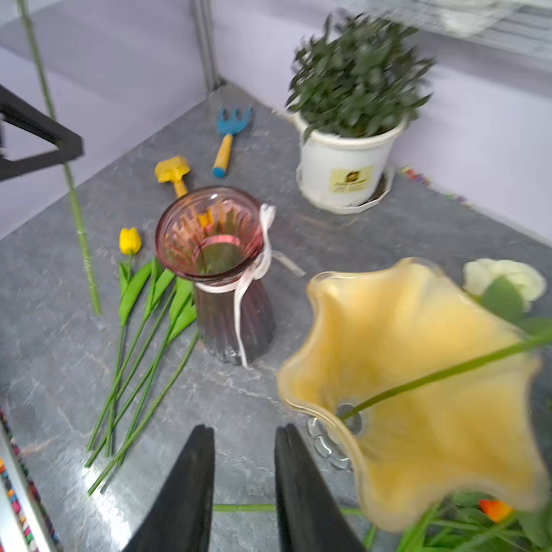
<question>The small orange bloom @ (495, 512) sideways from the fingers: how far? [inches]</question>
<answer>9.6 to the right</answer>
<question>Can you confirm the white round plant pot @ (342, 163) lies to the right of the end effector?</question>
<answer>yes</answer>
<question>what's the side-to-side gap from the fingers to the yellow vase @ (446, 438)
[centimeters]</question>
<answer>13.7 to the right</answer>
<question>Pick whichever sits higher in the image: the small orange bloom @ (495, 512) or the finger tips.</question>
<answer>the finger tips</answer>
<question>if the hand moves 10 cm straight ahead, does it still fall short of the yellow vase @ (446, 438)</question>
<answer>no</answer>
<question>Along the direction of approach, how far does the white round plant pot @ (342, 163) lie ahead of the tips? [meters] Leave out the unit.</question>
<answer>0.410</answer>
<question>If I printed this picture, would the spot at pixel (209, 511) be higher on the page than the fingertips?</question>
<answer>no</answer>
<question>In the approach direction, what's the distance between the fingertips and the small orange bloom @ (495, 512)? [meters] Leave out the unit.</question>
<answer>0.109</answer>
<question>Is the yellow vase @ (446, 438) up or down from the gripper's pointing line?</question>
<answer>down</answer>
